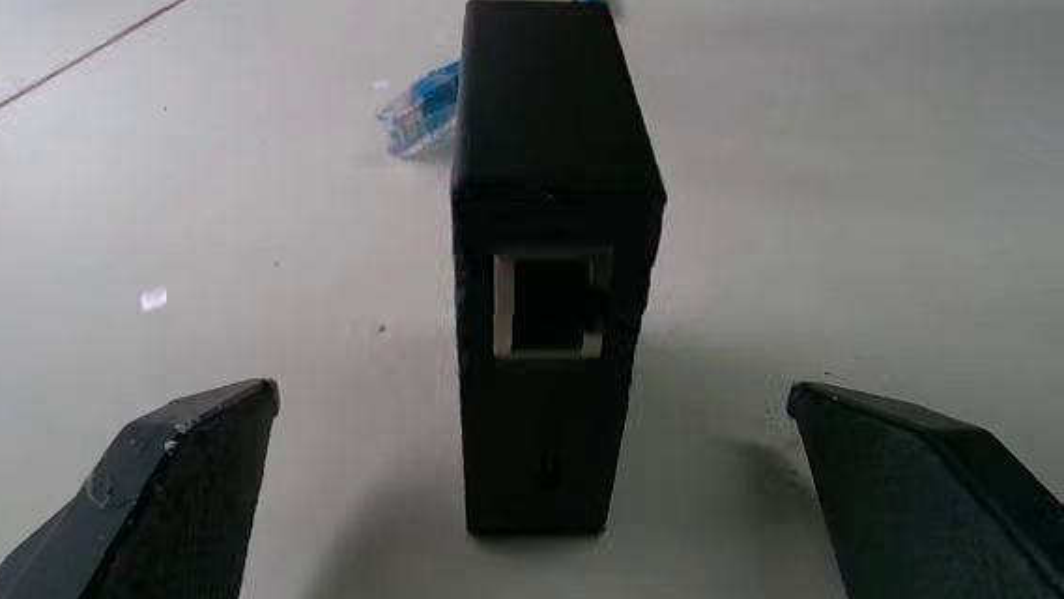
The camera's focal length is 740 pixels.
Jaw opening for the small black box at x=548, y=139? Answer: 20 millimetres.
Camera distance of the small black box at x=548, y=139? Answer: 76 millimetres.
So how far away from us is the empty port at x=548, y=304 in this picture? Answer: 78 millimetres.
